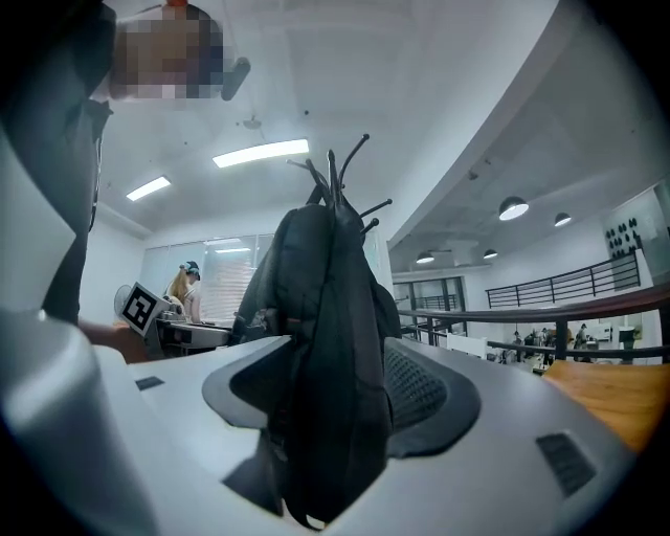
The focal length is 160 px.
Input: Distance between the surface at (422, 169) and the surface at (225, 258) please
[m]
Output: 3.134 m
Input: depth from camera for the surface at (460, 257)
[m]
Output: 4.058 m
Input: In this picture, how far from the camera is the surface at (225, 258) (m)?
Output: 2.426 m
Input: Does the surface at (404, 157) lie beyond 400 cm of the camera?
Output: no
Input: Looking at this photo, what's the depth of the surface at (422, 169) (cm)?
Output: 139.6 cm
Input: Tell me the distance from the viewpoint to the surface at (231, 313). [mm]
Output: 2205 mm
